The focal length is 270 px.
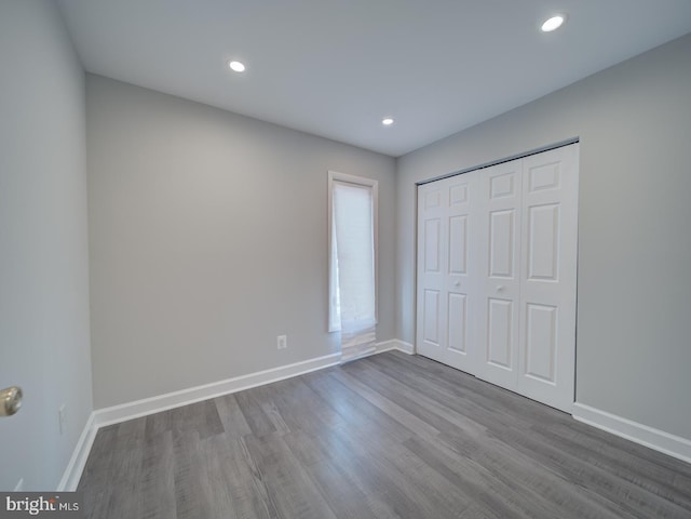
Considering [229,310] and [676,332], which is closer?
[676,332]

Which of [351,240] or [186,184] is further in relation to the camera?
[351,240]

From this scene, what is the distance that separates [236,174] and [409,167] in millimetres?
2107

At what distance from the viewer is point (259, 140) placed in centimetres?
260

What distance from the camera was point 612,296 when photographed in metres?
1.89

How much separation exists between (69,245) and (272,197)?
1.51 meters

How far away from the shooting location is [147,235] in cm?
211

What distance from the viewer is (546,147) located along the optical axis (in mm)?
2240

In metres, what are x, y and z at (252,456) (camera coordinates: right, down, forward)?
(-0.58, 1.23, 1.67)

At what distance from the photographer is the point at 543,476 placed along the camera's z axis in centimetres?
152

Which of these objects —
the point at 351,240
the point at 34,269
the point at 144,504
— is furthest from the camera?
the point at 351,240

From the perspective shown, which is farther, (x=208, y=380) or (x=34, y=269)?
(x=208, y=380)

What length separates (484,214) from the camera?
8.82 ft

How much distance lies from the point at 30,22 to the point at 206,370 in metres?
2.31

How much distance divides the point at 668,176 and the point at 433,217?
5.95ft

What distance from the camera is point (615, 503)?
53.2 inches

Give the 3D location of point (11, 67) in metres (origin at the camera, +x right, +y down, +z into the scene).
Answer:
(-1.23, -0.71, 0.99)

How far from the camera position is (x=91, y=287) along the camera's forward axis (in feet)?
6.31

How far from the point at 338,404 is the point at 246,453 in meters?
0.79

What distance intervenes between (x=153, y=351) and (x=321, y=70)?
250cm

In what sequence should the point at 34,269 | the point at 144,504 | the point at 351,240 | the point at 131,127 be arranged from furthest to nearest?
the point at 351,240, the point at 131,127, the point at 144,504, the point at 34,269

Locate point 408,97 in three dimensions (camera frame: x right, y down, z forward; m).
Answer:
(0.53, -1.36, 2.25)

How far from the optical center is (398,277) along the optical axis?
3.61m
